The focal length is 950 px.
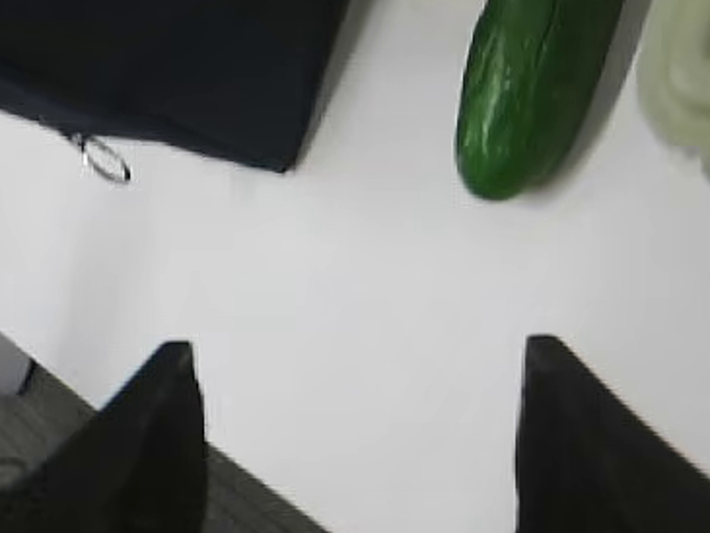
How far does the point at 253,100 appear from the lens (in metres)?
0.422

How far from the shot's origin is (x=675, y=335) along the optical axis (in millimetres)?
299

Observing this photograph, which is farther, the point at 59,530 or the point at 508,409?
the point at 508,409

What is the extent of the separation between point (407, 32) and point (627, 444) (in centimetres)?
33.7

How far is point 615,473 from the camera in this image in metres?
0.087

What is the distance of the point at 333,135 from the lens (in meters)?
0.437

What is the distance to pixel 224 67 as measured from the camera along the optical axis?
404 millimetres

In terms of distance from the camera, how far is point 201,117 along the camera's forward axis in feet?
1.356

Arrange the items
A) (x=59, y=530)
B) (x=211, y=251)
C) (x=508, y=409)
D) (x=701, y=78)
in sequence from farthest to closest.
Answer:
(x=211, y=251) > (x=508, y=409) > (x=701, y=78) > (x=59, y=530)

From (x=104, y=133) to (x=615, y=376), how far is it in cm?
24.1

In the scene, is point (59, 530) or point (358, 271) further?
point (358, 271)

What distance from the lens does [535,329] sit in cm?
33.9

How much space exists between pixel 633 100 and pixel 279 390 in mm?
213

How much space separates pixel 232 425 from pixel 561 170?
0.714 ft

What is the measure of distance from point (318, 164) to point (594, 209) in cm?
15.7

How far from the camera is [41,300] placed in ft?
2.136

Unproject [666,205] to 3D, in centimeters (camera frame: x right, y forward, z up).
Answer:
(10.0, 30.5, 2.0)

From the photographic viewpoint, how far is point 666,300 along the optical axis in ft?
0.992

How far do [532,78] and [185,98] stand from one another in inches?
6.31

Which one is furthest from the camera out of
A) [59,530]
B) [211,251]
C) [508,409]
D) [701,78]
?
[211,251]

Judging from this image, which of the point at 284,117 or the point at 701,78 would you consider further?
the point at 284,117

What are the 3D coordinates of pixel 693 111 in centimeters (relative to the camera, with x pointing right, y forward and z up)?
(8.6, 24.0, 3.9)

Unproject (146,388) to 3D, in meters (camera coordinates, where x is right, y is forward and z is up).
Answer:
(-0.022, 0.103, -0.013)
